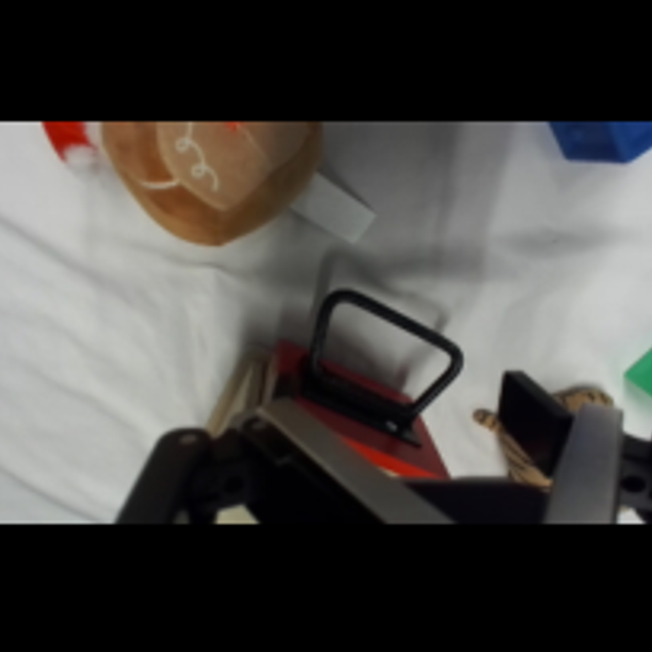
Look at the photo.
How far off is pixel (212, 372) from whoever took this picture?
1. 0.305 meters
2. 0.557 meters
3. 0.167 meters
1

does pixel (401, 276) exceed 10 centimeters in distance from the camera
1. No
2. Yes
2

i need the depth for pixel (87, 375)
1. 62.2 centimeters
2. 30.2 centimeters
2

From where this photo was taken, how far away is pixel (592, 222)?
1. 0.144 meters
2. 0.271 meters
2

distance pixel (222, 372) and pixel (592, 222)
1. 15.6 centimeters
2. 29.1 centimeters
2

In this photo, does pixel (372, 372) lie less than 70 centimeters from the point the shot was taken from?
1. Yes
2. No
1

